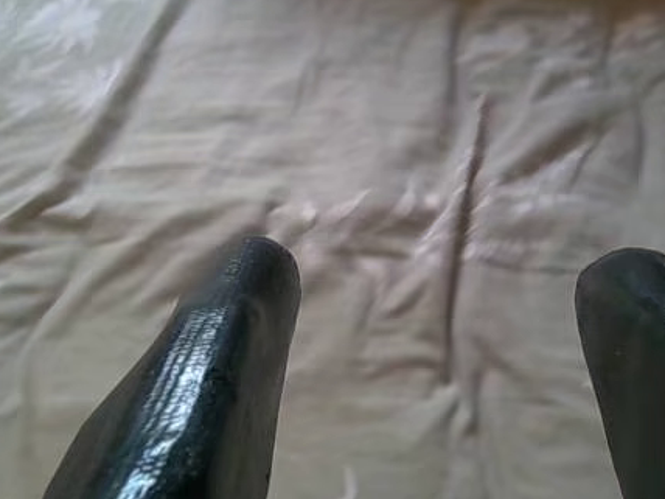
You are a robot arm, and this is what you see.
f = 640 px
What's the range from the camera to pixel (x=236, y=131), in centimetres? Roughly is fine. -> The depth is 51 centimetres.
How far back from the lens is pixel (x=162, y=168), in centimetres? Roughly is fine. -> Roughly 50 centimetres from the viewpoint.
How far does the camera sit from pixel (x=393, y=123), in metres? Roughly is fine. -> About 0.50 metres.
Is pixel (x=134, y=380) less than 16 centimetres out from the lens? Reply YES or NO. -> YES.
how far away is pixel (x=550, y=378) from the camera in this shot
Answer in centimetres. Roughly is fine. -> Estimated at 37 centimetres.
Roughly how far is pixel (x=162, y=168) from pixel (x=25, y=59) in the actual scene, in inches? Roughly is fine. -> It's about 8 inches.
